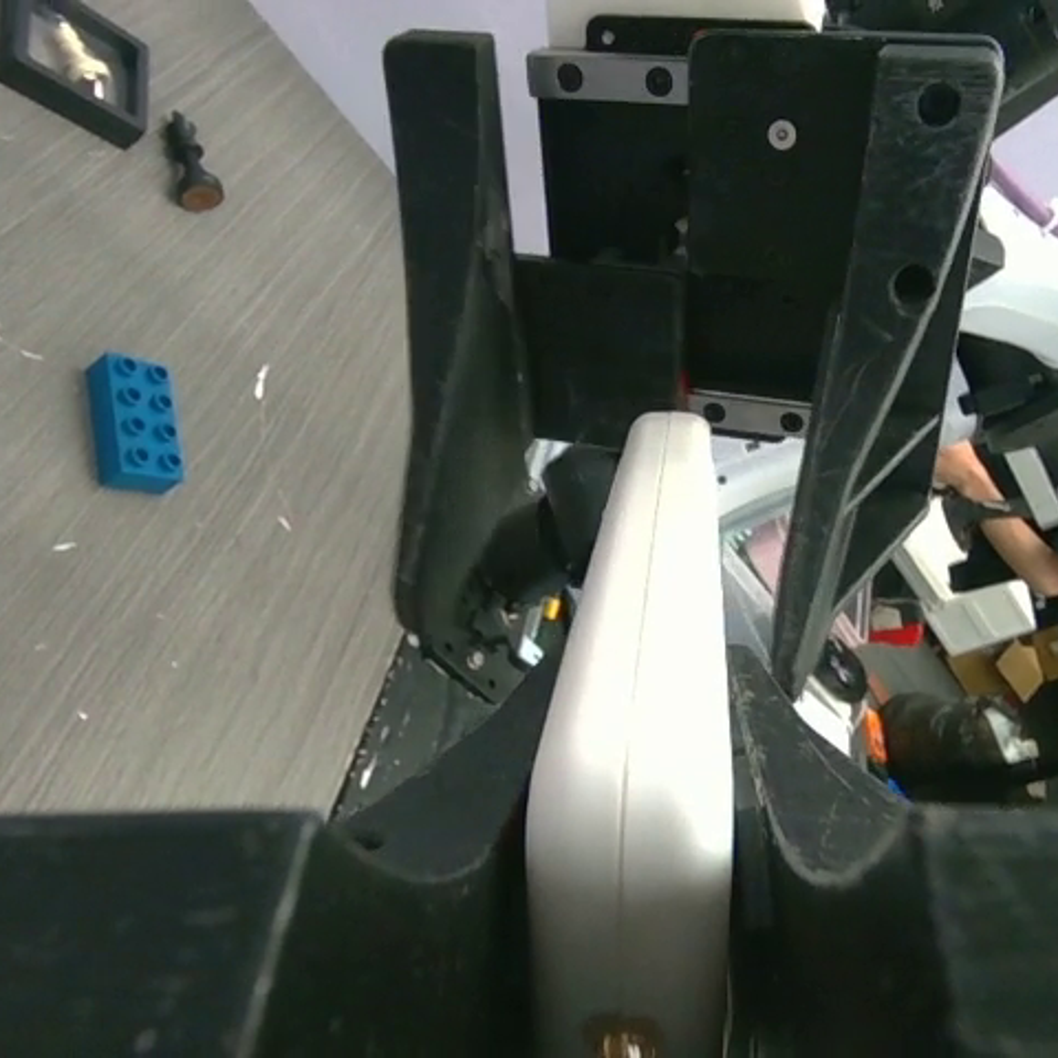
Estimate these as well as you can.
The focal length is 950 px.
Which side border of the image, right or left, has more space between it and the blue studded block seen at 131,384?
right
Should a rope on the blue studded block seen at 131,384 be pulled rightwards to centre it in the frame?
yes
